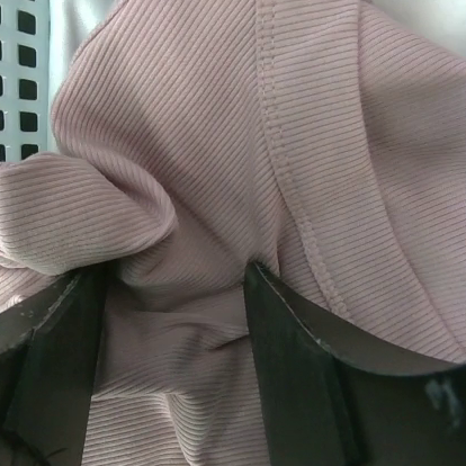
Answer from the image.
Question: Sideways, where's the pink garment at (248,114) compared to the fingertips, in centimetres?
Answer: Right 1.9 centimetres.

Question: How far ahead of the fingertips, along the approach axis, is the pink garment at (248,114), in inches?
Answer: 0.4 inches.

